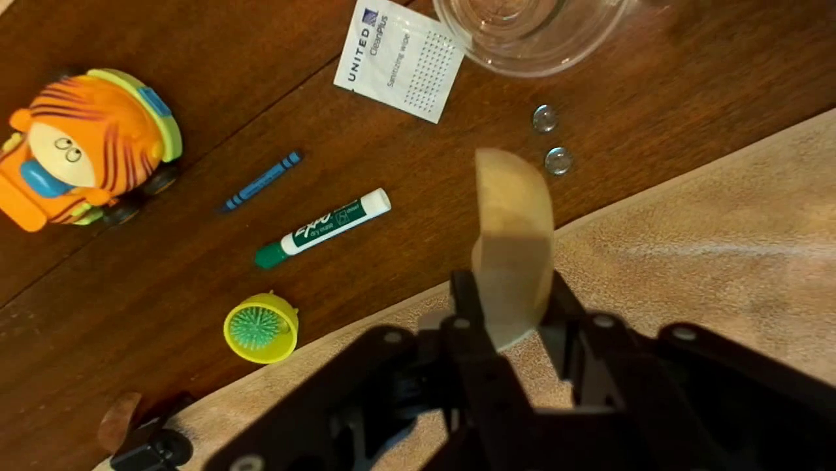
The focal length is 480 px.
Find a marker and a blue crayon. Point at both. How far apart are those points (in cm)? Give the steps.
Marker: pixel (322, 228), depth ≈ 37.5 cm
Blue crayon: pixel (262, 181), depth ≈ 37.0 cm
Offset across the image ≈ 5.9 cm
Depth offset = 37.5 − 37.0 = 0.5 cm
Distance = √(offset across the image² + depth offset²) = √(5.9² + 0.5²) = 5.9 cm
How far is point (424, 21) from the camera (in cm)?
32.7
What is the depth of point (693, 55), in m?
0.330
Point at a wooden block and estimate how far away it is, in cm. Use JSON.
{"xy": [514, 245], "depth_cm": 15.3}
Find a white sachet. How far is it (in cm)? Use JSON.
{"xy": [391, 66], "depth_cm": 33.9}
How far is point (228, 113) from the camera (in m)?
0.358
